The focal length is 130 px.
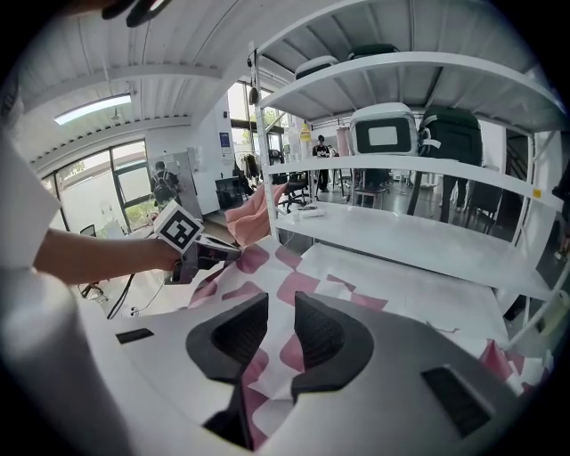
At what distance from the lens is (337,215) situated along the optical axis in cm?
91.3

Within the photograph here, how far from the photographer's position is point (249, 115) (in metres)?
3.838

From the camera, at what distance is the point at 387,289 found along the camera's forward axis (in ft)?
2.541

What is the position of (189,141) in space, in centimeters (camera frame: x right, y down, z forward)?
(-236.5, -211.6, 268.1)

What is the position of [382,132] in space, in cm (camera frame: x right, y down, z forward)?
(41.5, -38.6, 42.0)

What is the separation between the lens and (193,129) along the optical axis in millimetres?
2687

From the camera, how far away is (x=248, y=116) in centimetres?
382.9

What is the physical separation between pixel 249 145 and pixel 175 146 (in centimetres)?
239.5

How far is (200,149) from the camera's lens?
294.2cm

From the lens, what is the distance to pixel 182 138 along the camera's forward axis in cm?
253.4

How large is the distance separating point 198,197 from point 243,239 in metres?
2.410

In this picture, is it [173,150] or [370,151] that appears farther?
[173,150]

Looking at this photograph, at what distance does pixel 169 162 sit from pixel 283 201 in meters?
2.673

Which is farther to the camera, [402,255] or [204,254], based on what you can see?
[402,255]

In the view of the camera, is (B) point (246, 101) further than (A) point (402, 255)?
Yes

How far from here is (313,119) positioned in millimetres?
990

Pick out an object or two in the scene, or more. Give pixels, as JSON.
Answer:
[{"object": "cloth", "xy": [303, 284]}]

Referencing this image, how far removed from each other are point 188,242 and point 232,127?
483.3 cm
